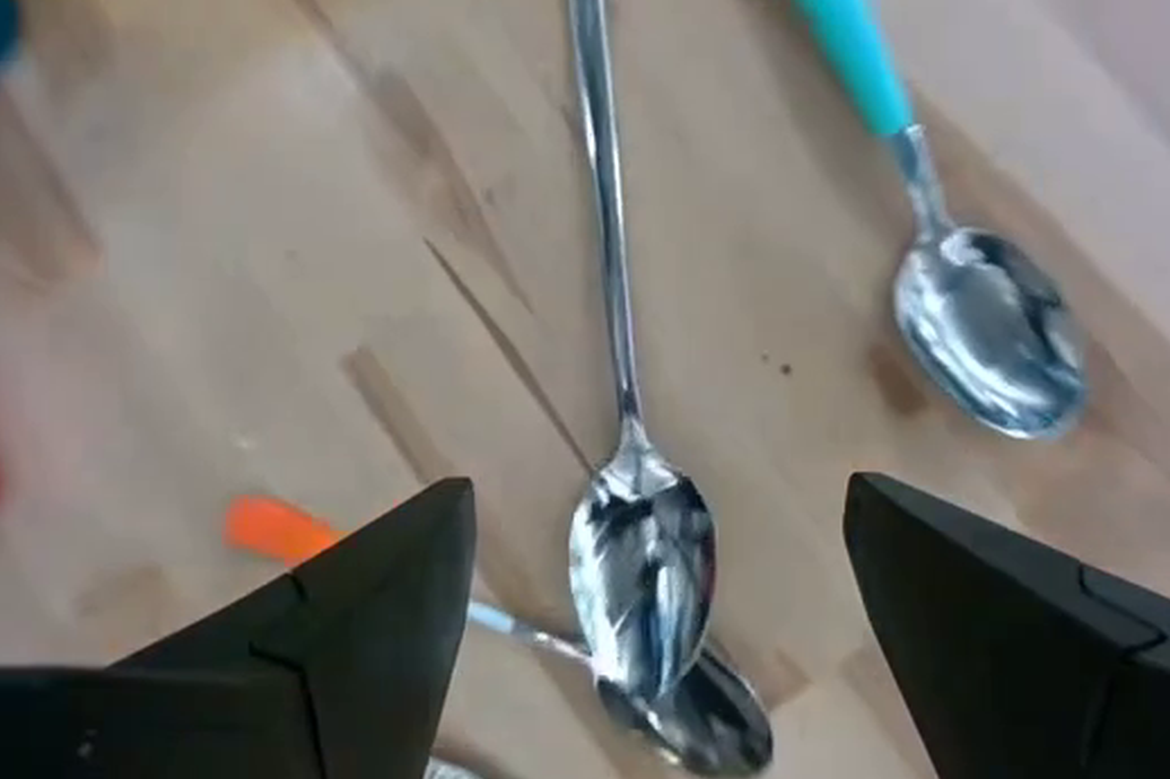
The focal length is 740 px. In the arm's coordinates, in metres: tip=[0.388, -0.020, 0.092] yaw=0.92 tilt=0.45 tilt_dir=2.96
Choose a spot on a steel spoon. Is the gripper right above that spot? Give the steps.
Steel spoon: at (644, 552)
Where the gripper would land: (719, 469)
Offset right in the image ≈ -0.018 m
Offset up in the image ≈ -0.021 m
Image right, in the arm's axes = (cos(yaw), sin(yaw)) = (cos(0.92), sin(0.92)) = (0.606, 0.796)
Image up, in the arm's axes = (-sin(yaw), cos(yaw)) = (-0.796, 0.606)
Move = offset right · image right + offset up · image up = -0.018 · (0.606, 0.796) + (-0.021) · (-0.796, 0.606) = (0.006, -0.027) m
Target = tip + move = (0.388, -0.020) + (0.006, -0.027) = (0.394, -0.047) m
Length of the move = √(0.006² + (-0.027)²) = 0.028 m
Lined up (within 0.02 m)? 0.028 ≥ 0.02, so no
